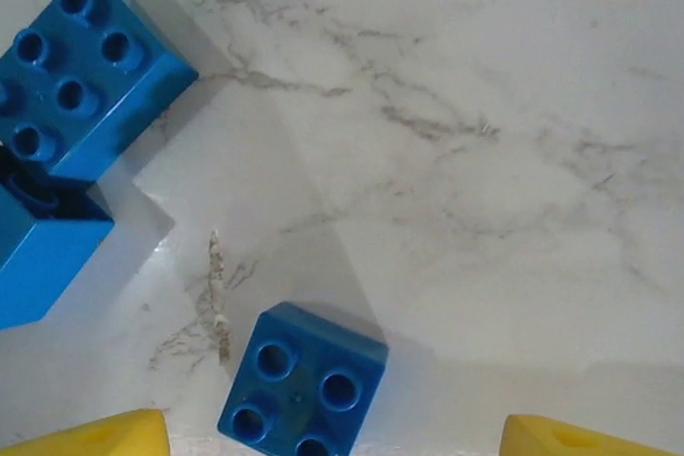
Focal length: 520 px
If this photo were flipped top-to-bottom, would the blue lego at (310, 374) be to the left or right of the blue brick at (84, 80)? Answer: Right.
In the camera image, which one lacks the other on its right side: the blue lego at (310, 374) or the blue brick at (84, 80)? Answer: The blue lego.
